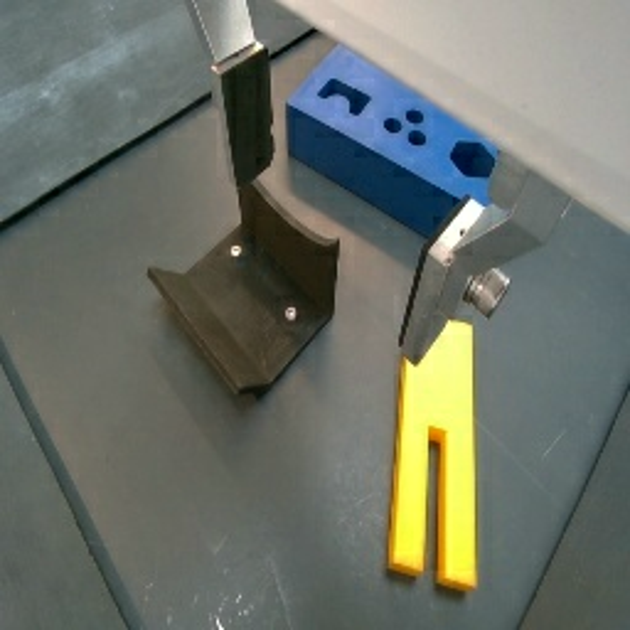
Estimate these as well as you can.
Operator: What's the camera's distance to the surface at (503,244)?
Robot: 9.6 centimeters.
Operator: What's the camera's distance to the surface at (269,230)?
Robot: 34.6 centimeters.
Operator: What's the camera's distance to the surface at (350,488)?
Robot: 27.9 centimeters.
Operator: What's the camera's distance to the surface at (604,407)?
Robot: 30.7 centimeters.
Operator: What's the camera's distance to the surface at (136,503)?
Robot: 27.3 centimeters.
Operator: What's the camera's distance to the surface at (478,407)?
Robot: 30.7 centimeters.
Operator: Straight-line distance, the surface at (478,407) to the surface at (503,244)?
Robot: 23.8 centimeters.
